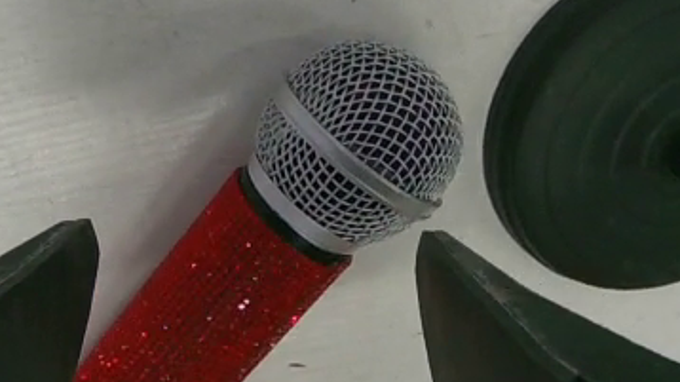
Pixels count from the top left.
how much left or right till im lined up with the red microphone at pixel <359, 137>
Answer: 2.3 centimeters right, approximately.
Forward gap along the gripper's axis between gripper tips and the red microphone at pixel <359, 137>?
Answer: 2.8 centimeters.
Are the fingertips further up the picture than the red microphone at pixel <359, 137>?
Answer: No.
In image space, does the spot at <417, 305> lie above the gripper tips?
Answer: No.
